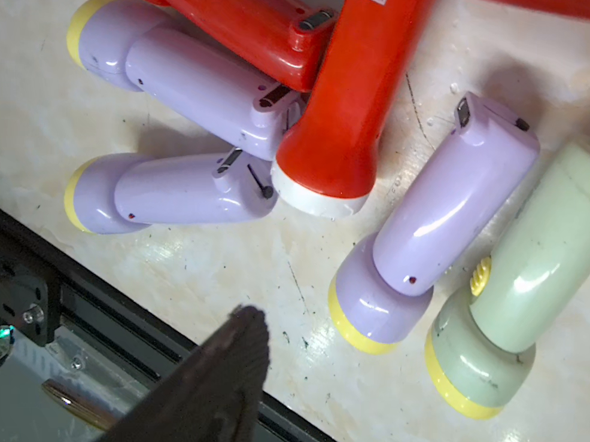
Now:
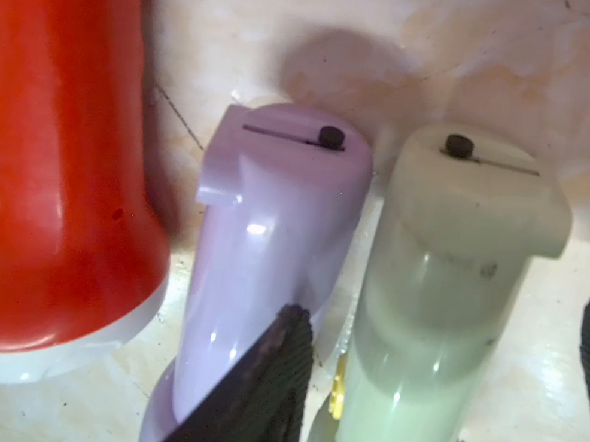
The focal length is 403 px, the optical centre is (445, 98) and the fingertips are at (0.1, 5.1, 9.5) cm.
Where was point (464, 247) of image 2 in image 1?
out of view
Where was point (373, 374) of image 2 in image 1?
[525, 259]
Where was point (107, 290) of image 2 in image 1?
[360, 178]
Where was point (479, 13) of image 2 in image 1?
out of view
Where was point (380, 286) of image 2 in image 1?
[544, 210]
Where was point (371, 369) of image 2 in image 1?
[523, 258]
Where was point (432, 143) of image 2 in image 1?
[587, 141]
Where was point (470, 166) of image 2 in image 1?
out of view
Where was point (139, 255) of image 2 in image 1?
[374, 164]
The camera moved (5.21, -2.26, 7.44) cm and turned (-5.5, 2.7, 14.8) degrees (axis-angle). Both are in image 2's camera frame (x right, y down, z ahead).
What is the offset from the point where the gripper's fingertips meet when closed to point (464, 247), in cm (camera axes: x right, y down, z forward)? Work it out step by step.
In image 1: out of view, so can't triangulate
Estimated depth ≈ 8.0 cm
Right of the camera ≈ 0.4 cm
Down from the camera ≈ 2.8 cm
Offset = (right, down, depth) - fingertips = (0.4, 2.8, 8.0) - (0.1, 5.1, 9.5) = (0.3, -2.3, -1.5) cm
Between the fingers? no
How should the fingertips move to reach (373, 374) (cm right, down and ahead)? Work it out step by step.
In image 1: (525, 259)
Lens distortion: small
With the camera's turn undone = (525, 259) rotated by (5.5, -2.7, -14.8) degrees = (535, 193)
Disparity in y = 193 - 374 = -181 px
Pixels from centre = 193 - 98 = 95 px
Depth = (focal length * move down - pixels from centre * move ahead) / disparity = (403 * (-2.26) - 95 * 7.44) / (-181) = (-910.78 - 706.8) / (-181) = -1617.58 / (-181) = 8.9 cm
Right of the camera ≈ -1.6 cm
Down from the camera ≈ 5.7 cm
Offset = (right, down, depth) - fingertips = (-1.6, 5.7, 8.9) - (0.1, 5.1, 9.5) = (-1.7, 0.6, -0.6) cm
Between the fingers? yes
